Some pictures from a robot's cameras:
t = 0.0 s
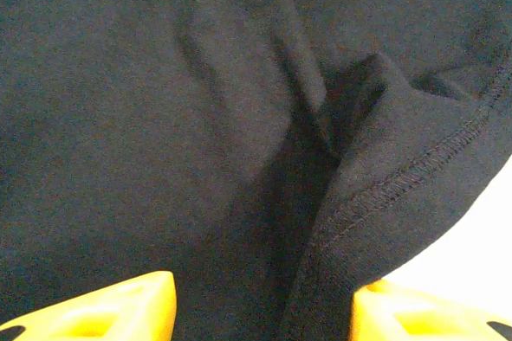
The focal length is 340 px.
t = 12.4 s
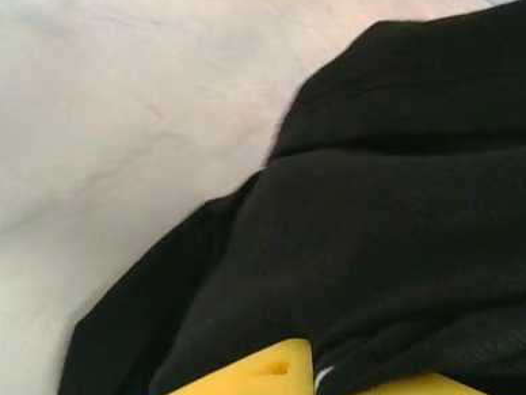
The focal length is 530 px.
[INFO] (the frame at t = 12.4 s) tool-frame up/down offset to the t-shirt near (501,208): up by 1 inch
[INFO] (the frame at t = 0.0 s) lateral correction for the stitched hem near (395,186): right
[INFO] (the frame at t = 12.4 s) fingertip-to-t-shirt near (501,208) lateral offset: right by 1 inch
